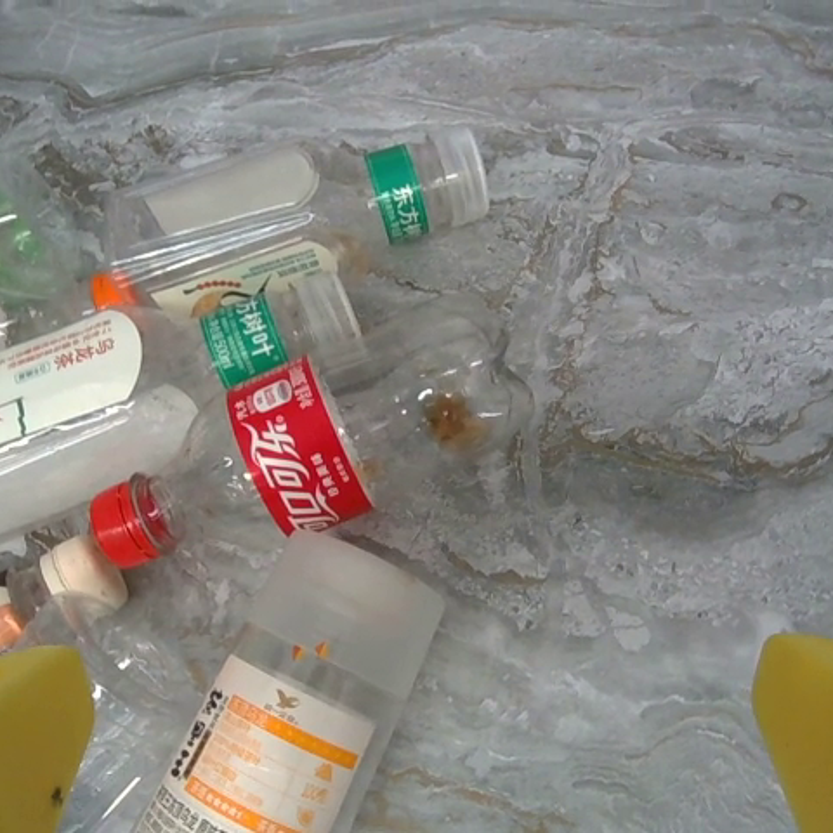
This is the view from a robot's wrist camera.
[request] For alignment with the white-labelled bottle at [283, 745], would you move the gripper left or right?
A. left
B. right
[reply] A
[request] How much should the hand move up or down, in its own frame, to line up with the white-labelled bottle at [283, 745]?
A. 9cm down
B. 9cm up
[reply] A
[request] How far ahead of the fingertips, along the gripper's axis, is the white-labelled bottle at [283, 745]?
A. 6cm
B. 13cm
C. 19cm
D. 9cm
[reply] A
